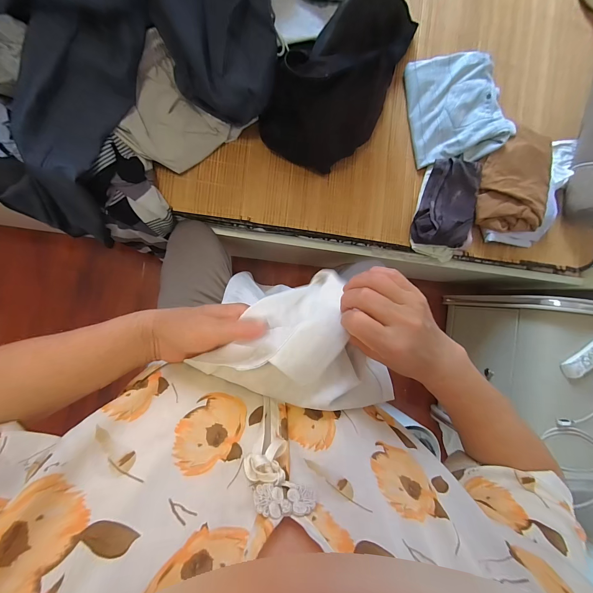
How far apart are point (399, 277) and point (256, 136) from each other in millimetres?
540

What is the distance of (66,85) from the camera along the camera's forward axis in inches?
18.84

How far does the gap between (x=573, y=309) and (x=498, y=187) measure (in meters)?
0.378

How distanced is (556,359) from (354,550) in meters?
0.852

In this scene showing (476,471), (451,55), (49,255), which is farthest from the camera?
(49,255)

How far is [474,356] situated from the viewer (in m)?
0.971

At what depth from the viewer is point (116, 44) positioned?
0.474 metres

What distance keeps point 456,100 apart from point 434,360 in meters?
0.724

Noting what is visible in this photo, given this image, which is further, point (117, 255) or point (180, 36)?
point (117, 255)

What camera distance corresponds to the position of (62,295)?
0.915 m

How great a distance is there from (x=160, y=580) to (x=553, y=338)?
3.173 feet

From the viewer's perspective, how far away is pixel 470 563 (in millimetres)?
206

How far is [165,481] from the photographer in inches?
8.24

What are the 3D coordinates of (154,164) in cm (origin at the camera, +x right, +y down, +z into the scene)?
(-29.5, -27.5, 60.3)

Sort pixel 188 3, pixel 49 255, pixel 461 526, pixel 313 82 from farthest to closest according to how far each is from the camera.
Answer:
pixel 49 255
pixel 313 82
pixel 188 3
pixel 461 526

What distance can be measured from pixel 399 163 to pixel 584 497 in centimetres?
110.0

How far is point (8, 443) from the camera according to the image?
0.226 meters

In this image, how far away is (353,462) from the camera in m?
0.259

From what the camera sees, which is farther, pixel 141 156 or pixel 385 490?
pixel 141 156

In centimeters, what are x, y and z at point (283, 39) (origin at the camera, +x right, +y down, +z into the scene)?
(-2.4, -49.0, 55.2)

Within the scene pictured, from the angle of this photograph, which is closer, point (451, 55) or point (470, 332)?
point (451, 55)

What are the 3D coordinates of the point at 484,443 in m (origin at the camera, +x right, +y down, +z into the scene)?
(0.203, 0.159, 0.314)

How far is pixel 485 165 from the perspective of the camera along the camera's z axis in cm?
70.4
